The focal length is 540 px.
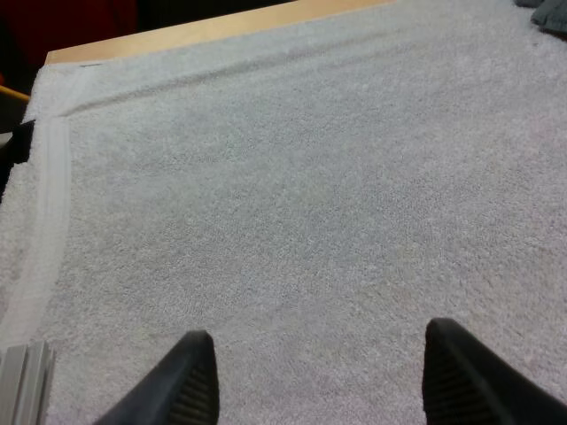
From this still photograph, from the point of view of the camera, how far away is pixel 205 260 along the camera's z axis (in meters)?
0.342

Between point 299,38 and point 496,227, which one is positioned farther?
point 299,38

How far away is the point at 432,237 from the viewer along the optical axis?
33.7 centimetres

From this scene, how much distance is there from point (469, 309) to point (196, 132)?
0.244 m

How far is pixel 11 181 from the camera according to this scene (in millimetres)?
423

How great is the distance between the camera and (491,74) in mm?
433

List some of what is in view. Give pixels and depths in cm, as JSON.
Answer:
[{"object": "towel", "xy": [551, 13], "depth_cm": 45.5}]

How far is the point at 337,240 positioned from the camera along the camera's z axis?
342 millimetres

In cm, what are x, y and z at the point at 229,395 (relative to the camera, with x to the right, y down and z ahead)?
(-3.4, 8.9, 27.9)

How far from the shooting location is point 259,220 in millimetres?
360

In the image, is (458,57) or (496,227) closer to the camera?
(496,227)

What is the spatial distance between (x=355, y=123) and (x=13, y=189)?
0.873 feet

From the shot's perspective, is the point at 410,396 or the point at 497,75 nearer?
the point at 410,396

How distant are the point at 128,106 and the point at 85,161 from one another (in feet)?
0.220

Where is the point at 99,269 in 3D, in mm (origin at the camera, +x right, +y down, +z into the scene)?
(-125, 31, 349)

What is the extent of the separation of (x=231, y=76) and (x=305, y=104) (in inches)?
2.99

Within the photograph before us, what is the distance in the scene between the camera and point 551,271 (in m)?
0.313

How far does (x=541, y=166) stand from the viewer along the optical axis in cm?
37.1
